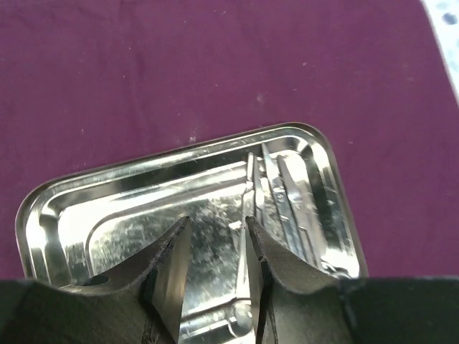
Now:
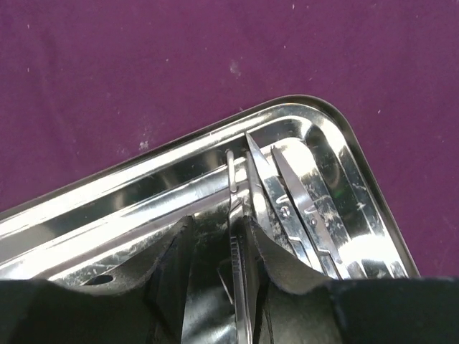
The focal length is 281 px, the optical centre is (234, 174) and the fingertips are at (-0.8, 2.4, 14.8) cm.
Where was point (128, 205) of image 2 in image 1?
[176, 178]
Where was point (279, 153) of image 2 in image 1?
[282, 159]
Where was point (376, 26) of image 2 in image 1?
[357, 86]
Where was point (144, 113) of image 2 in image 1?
[196, 118]
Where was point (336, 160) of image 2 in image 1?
[318, 170]
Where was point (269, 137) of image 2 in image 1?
[277, 147]
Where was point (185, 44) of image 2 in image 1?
[230, 76]
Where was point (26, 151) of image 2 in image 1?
[112, 131]
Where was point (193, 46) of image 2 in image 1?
[235, 79]
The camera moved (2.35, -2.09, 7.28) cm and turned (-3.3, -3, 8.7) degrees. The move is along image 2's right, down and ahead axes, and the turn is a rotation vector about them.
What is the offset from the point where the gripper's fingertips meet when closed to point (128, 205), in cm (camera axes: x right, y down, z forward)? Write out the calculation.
Same point in image 1: (176, 178)
Lens distortion: small
With the camera's turn undone = (176, 178) rotated by (3.3, 3, -8.7) degrees = (191, 169)
Parallax in x = 191 - 128 = 63 px
Pixels from centre = 191 - 234 = -43 px
Depth = (focal length * move right - pixels from centre * move ahead) / parallax = (281 * 2.35 - (-43) * 7.28) / 63 = (660.35 - (-313.04)) / 63 = 973.39 / 63 = 15.5 cm
Right of the camera = (x - centre x) * depth / focal length = (128 - 234) * 15.5 / 281 = -5.8 cm
Down from the camera = (y - centre y) * depth / focal length = (205 - 174) * 15.5 / 281 = 1.7 cm
Offset = (right, down, depth) - fingertips = (-5.8, 1.7, 15.5) - (-0.8, 2.4, 14.8) = (-5.0, -0.7, 0.7) cm
Between the fingers? maybe
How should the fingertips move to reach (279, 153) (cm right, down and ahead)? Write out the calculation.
Same point in image 1: (282, 159)
Lens distortion: small
With the camera's turn undone = (282, 159) rotated by (3.3, 3, -8.7) degrees = (293, 134)
Parallax in y = 134 - 153 = -19 px
Pixels from centre = 134 - 174 = -40 px
Depth = (focal length * move down - pixels from centre * move ahead) / parallax = (281 * (-2.09) - (-40) * 7.28) / (-19) = (-587.29 - (-291.2)) / (-19) = -296.09 / (-19) = 15.6 cm
Right of the camera = (x - centre x) * depth / focal length = (279 - 234) * 15.6 / 281 = 2.5 cm
Down from the camera = (y - centre y) * depth / focal length = (153 - 174) * 15.6 / 281 = -1.2 cm
Offset = (right, down, depth) - fingertips = (2.5, -1.2, 15.6) - (-0.8, 2.4, 14.8) = (3.3, -3.6, 0.8) cm
Between the fingers? no
